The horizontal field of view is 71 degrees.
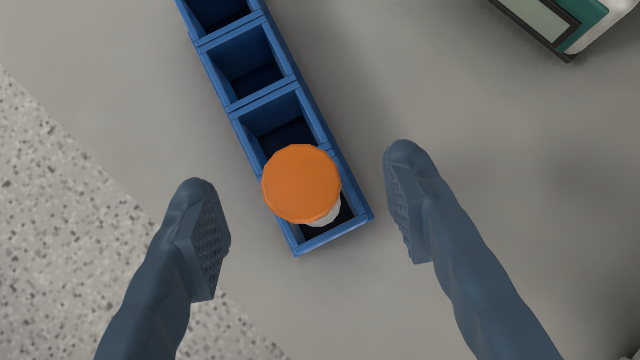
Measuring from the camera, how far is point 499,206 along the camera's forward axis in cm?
27.9

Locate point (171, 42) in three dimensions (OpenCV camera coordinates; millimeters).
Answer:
(-101, -94, 307)

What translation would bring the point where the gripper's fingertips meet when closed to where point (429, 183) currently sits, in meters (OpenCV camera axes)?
(0.041, -0.006, -0.032)

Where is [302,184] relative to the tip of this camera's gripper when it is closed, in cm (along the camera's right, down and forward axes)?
(0.0, -0.5, -0.6)

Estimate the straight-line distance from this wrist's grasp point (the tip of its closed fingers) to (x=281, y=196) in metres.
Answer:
0.010

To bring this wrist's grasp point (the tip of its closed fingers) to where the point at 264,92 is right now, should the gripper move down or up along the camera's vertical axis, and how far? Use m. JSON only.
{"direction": "up", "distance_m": 0.054}

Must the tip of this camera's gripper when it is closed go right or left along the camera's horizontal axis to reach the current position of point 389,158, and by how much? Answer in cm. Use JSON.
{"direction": "right", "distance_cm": 3.1}

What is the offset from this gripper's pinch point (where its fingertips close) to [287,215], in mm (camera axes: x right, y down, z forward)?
(-6, 6, -7)

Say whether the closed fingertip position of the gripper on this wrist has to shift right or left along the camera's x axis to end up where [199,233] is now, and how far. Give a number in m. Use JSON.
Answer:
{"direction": "left", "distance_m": 0.033}

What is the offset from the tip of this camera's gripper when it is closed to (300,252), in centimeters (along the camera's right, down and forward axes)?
(-0.4, 3.0, 5.2)

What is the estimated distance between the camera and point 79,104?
1.000 feet

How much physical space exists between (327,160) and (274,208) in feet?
0.089

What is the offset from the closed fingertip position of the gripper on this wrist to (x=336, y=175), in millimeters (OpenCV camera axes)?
(13, -9, -6)

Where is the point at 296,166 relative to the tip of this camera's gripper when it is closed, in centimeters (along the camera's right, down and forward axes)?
(-0.3, -1.2, -0.5)

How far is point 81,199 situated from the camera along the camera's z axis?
4.038 feet

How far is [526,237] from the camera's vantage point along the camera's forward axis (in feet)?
0.903

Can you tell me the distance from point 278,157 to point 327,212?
0.093 feet

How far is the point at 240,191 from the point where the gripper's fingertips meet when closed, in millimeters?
122

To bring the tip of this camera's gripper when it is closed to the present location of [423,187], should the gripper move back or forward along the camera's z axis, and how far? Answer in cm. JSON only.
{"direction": "back", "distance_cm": 3.5}

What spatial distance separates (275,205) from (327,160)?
0.026 m
